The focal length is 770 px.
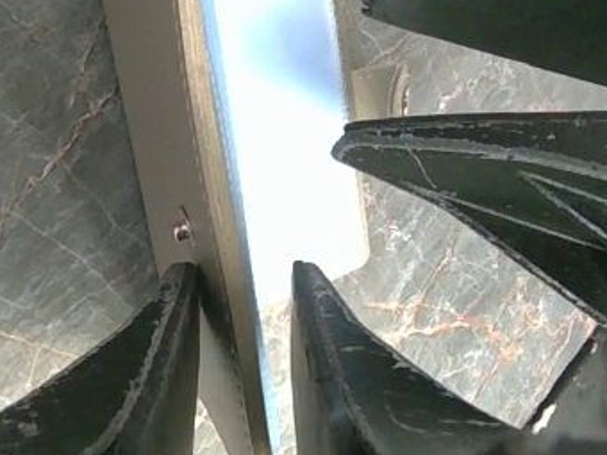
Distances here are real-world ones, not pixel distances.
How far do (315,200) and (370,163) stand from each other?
6.3 cm

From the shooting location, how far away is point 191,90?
115 millimetres

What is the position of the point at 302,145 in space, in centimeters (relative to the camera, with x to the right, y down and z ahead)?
(-0.1, -2.3, 21.6)

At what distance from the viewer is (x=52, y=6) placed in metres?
0.17

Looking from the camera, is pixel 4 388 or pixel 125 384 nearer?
pixel 125 384

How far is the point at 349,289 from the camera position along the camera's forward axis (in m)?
0.26

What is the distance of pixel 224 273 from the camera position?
0.12 m

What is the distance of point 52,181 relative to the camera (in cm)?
18.1

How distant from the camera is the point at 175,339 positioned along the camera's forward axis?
105mm

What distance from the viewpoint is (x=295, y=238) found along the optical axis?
8.68 inches

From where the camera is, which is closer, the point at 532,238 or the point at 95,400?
the point at 95,400

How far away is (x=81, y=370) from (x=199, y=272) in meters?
0.05

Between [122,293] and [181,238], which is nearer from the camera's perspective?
[181,238]

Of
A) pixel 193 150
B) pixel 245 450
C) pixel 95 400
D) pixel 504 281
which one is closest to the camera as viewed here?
pixel 95 400

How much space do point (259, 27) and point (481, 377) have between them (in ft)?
0.63

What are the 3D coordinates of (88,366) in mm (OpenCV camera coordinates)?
(-26, 17, 94)

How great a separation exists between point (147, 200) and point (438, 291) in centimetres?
14.5

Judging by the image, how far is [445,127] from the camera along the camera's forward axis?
151 millimetres

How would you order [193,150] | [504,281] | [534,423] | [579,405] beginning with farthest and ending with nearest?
[579,405] > [534,423] > [504,281] > [193,150]

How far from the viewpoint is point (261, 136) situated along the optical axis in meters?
0.20

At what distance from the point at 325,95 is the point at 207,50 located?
107 mm

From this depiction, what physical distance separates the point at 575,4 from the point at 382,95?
0.10 m

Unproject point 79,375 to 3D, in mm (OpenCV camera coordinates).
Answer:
(-27, 18, 91)
